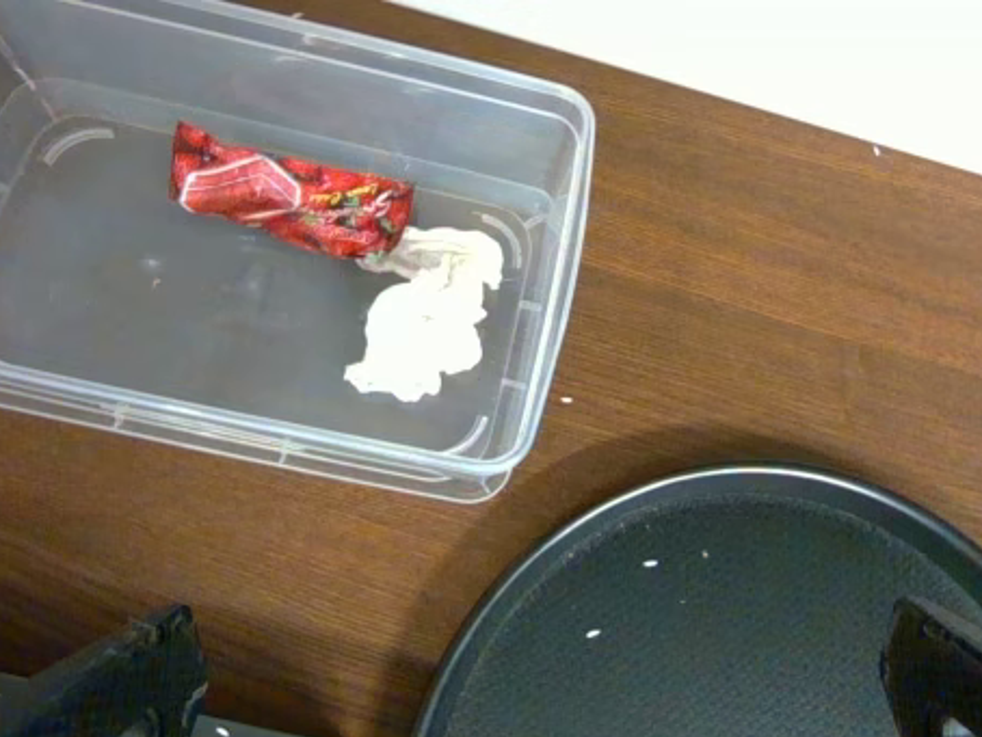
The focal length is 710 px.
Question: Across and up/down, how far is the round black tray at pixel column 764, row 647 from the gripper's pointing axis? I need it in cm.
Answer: Right by 11.2 centimeters and down by 20.9 centimeters.

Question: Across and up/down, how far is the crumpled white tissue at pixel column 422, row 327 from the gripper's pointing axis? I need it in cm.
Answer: Left by 6.6 centimeters and down by 5.8 centimeters.

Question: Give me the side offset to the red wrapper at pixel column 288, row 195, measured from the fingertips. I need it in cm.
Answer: Left by 14.3 centimeters.

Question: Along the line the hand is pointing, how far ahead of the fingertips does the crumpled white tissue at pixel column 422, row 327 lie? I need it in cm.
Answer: 26.9 centimeters.

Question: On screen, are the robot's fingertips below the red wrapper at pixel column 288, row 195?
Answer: Yes.

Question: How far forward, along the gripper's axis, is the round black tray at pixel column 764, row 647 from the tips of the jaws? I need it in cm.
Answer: 19.8 centimeters.

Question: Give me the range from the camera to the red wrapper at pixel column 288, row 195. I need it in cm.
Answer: 38.2 centimeters.

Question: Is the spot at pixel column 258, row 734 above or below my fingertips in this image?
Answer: Below.

